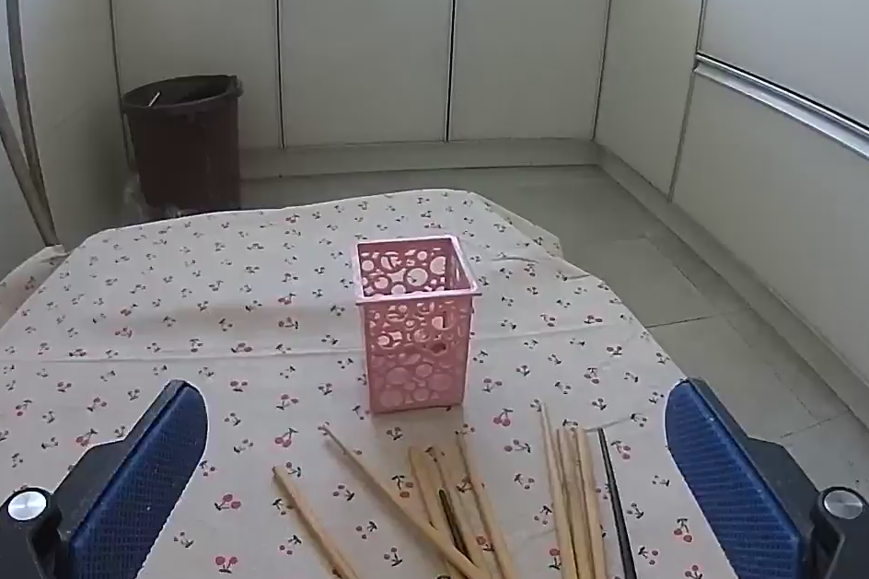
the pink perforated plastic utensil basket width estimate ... 7 centimetres
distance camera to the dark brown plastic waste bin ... 97 centimetres
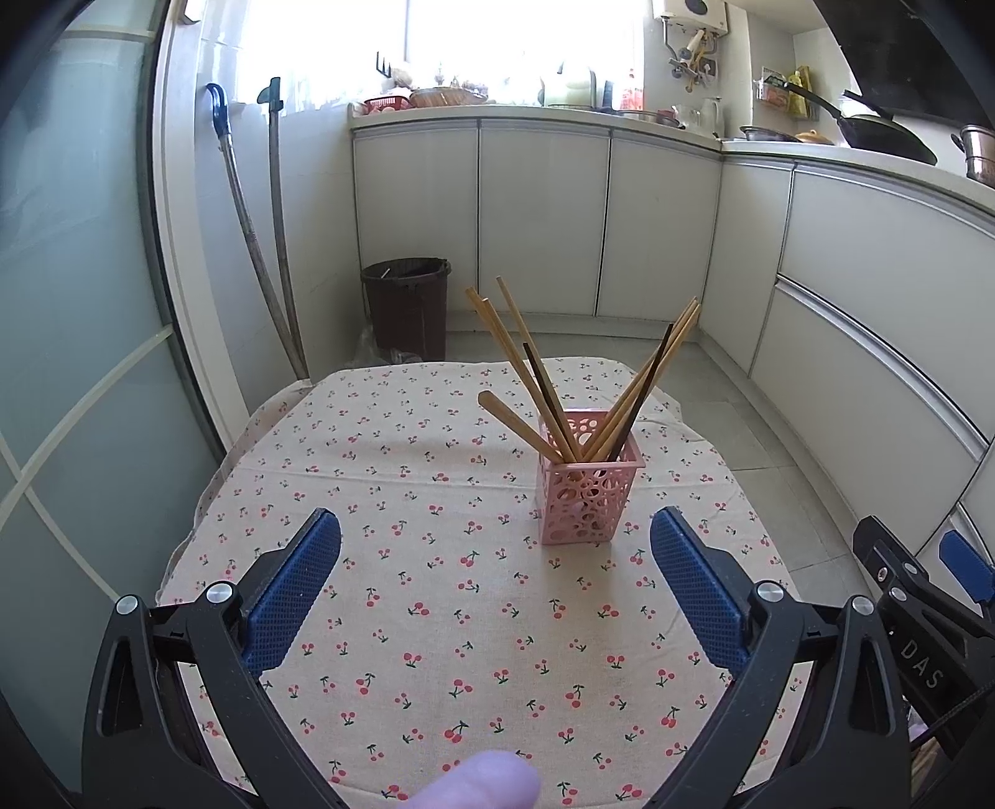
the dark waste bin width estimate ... 22 centimetres
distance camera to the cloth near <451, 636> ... 26 centimetres
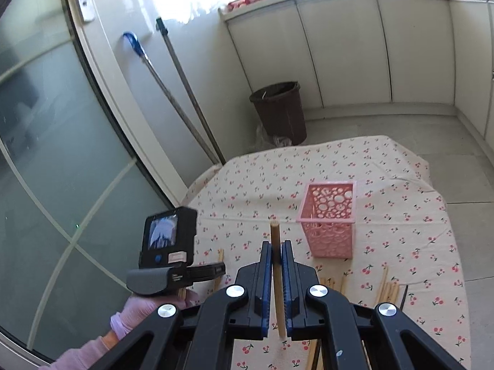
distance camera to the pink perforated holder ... 29 centimetres
